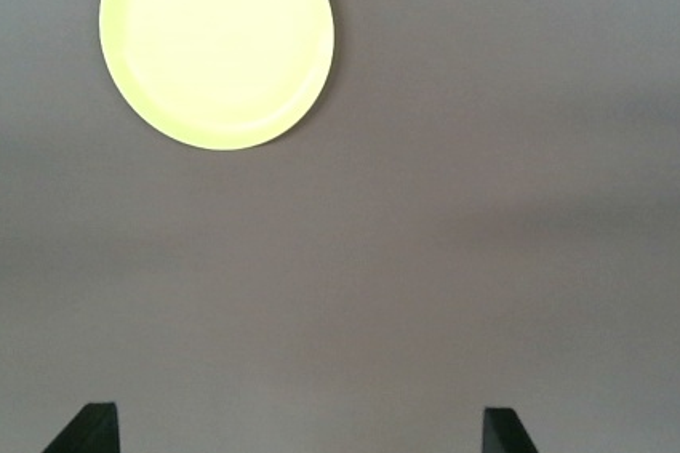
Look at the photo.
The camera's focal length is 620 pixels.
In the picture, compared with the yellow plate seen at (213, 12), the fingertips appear lower.
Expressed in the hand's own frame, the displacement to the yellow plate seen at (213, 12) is 0.093 m to the left, 0.168 m up and 0.352 m forward.
